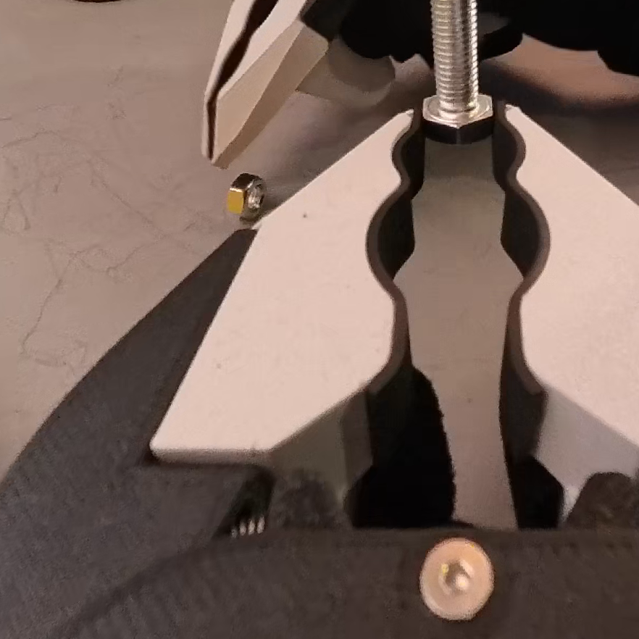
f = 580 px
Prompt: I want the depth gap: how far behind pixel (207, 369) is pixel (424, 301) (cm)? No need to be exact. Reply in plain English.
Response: The gap is 13cm.

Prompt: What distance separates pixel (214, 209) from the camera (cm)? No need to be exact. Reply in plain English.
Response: Looks like 25cm.

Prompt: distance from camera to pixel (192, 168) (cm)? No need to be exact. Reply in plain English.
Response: 27cm, roughly.

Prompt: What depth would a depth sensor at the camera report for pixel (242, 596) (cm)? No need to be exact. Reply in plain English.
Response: It's about 6cm away.

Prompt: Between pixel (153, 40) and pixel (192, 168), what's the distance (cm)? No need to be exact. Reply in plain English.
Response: The distance is about 11cm.

